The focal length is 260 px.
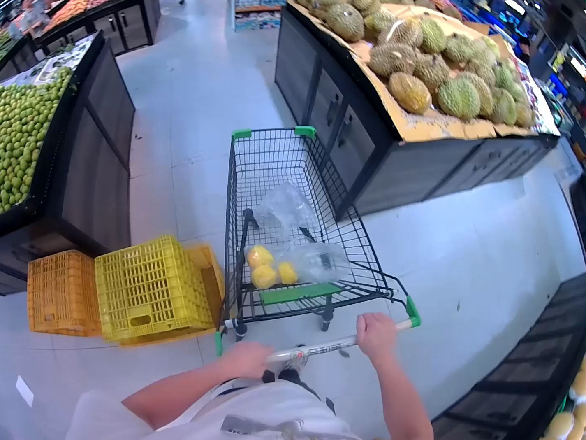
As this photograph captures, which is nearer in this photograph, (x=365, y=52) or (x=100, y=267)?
(x=100, y=267)

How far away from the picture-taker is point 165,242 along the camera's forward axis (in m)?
0.912

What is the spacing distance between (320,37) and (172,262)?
4.927 ft

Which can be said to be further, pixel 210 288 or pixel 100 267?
pixel 210 288

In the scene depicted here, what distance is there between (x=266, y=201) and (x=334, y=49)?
3.096 feet

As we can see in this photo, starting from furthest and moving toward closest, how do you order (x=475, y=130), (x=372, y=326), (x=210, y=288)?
(x=210, y=288), (x=475, y=130), (x=372, y=326)

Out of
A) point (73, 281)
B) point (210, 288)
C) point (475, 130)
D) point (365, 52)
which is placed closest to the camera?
point (73, 281)

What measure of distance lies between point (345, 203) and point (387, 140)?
0.591m

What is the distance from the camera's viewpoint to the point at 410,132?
0.847 m

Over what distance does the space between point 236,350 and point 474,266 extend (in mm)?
2001

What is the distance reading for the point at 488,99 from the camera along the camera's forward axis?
943 millimetres

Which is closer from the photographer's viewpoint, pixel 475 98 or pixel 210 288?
pixel 475 98

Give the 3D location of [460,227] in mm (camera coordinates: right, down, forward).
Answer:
(1435, 52, 1824)

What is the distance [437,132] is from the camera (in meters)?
0.892

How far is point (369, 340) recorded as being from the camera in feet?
1.706

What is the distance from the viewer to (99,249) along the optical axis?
100.8 cm

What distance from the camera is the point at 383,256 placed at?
64.89 inches

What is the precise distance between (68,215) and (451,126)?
1711 mm

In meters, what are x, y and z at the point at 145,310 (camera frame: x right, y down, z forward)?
(-0.538, 0.334, 0.781)

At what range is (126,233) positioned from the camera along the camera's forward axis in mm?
1410

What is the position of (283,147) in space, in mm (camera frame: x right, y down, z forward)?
(-40, -332, 1143)

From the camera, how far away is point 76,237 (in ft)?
2.734

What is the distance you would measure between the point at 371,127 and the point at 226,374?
1.127m
